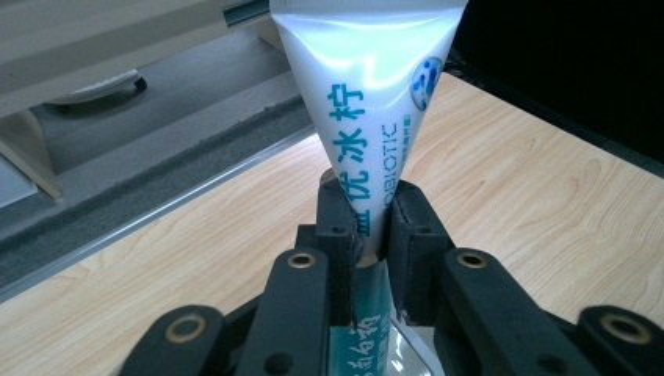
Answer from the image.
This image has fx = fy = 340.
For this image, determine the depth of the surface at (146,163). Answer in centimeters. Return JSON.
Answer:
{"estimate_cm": 129}
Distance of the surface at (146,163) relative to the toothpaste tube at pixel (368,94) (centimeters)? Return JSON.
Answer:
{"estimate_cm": 142}
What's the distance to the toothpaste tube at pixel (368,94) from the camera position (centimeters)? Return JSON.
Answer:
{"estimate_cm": 7}
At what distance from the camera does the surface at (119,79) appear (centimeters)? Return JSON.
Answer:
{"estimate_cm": 151}
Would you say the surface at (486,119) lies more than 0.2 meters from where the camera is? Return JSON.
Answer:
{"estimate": true}
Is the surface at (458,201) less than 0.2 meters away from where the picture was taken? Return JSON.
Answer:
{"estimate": false}
